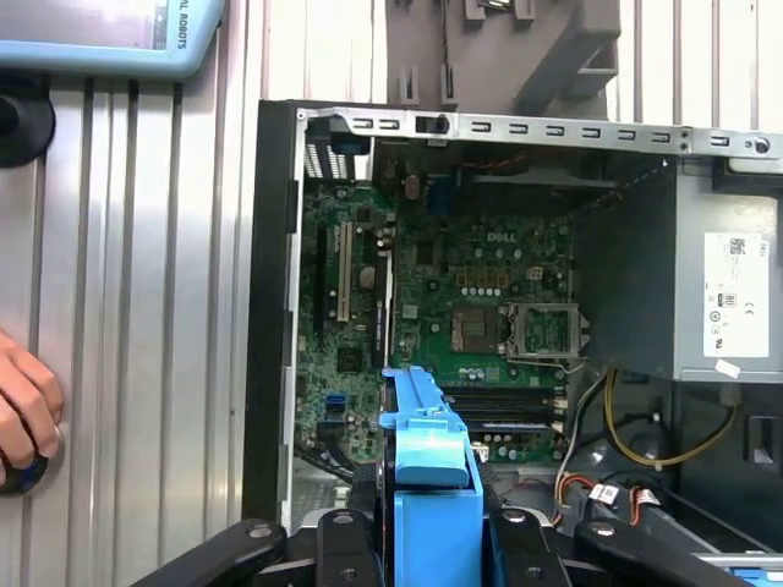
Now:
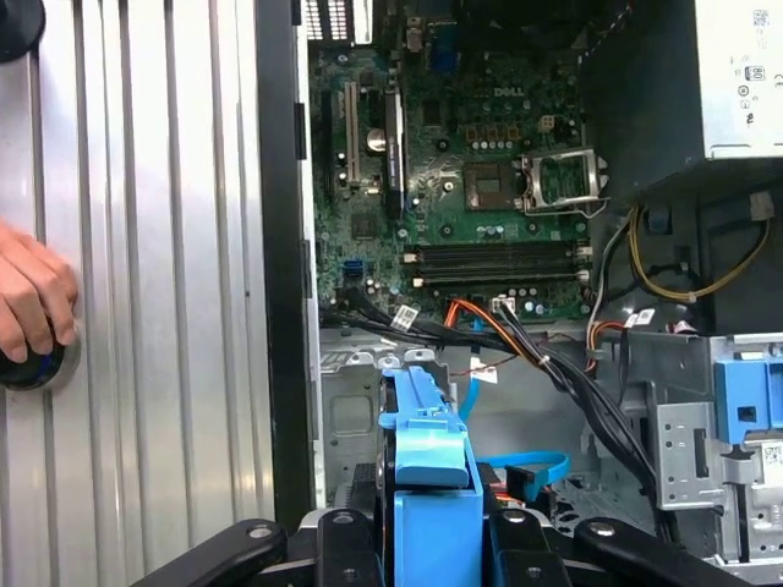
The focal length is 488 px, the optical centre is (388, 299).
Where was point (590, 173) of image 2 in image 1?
[572, 330]
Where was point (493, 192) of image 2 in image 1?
[478, 336]
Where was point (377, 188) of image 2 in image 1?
[365, 325]
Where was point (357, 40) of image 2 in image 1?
[358, 178]
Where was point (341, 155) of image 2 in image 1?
[333, 292]
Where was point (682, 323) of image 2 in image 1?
[645, 492]
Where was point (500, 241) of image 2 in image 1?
[481, 385]
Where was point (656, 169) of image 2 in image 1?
[631, 358]
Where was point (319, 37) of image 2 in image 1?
[320, 175]
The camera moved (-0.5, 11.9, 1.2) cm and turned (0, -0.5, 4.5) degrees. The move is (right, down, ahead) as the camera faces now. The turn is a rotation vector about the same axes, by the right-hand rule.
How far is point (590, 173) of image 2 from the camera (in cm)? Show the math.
Match in image 1: (572, 330)
Lens distortion: small
Corrected for the turn = (572, 330) rotated by (0, 0.5, -4.5) degrees = (579, 315)
Shift in y = 315 - 173 = 142 px
Pixels from centre = 315 - 299 = 16 px
Depth = (focal length × move down - pixels from centre × move ahead) / shift = (488 × 11.9 - 16 × 1.2) / 142 = (5807.2 - 19.2) / 142 = 5788 / 142 = 40.8 cm
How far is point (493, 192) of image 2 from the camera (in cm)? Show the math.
Match in image 1: (478, 336)
Lens distortion: small
Corrected for the turn = (478, 336) rotated by (0, 0.5, -4.5) degrees = (485, 329)
Shift in y = 329 - 192 = 137 px
Pixels from centre = 329 - 299 = 30 px
Depth = (focal length × move down - pixels from centre × move ahead) / shift = (488 × 11.9 - 30 × 1.2) / 137 = (5807.2 - 36) / 137 = 5771.2 / 137 = 42.1 cm
